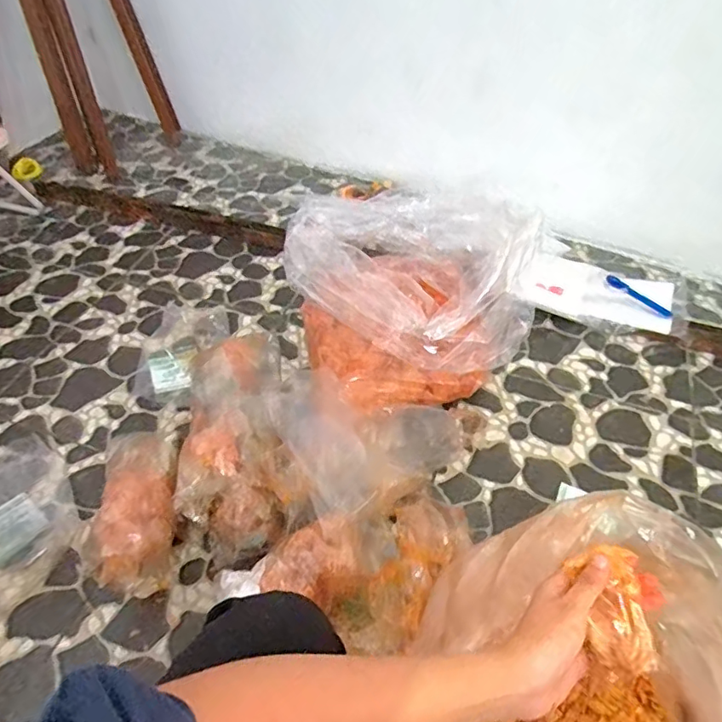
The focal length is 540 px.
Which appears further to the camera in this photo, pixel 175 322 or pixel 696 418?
pixel 175 322

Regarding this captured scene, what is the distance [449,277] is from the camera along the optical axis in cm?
97.0

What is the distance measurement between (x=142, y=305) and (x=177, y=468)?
0.487 m

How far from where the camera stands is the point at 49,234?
1.230 metres

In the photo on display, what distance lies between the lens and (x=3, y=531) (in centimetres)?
75.3

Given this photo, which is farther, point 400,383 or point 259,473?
point 400,383

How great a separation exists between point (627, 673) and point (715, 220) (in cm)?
106.2

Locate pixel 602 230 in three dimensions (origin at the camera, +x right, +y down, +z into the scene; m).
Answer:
(0.560, -0.303, 1.251)

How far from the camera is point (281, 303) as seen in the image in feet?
3.769

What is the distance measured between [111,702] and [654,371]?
1.003 m

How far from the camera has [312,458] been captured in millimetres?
735

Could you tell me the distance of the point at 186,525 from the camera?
76.7cm

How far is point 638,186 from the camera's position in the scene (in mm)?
1181

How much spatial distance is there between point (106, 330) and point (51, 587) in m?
0.508

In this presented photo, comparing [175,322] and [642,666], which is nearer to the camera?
[642,666]

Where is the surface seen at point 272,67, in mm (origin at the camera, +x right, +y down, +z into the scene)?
(-234, -773, 1421)

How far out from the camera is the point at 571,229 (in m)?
1.294

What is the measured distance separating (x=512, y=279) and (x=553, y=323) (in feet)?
1.220

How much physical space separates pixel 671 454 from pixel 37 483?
100.6 cm

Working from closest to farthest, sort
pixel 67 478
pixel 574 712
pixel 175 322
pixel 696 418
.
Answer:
1. pixel 574 712
2. pixel 67 478
3. pixel 696 418
4. pixel 175 322

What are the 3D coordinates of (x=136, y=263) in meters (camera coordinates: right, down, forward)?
(-0.498, -0.216, 1.197)

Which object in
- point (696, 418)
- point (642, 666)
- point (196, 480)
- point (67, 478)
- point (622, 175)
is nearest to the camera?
point (642, 666)

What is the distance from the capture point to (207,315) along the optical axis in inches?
42.08
